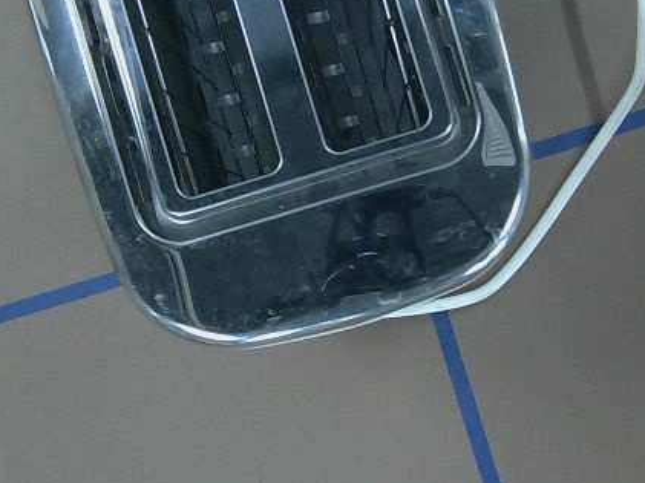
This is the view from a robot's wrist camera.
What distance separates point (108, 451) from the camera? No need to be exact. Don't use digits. Forty-three centimetres.
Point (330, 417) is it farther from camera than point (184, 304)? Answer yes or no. Yes.
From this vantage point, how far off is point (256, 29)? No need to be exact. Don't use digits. Twenty-four centimetres.
